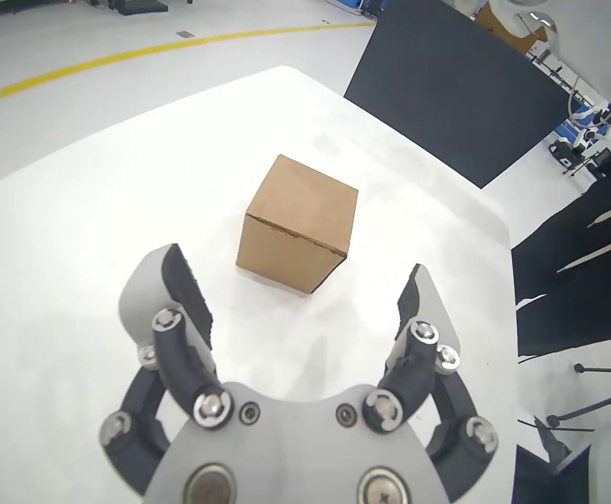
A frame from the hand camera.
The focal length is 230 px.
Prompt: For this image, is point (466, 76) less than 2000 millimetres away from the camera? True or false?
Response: true

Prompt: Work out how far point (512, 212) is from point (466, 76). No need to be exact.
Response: roughly 1991 millimetres

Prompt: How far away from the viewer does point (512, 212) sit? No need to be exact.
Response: roughly 2073 millimetres

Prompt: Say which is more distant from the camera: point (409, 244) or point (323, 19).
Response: point (323, 19)

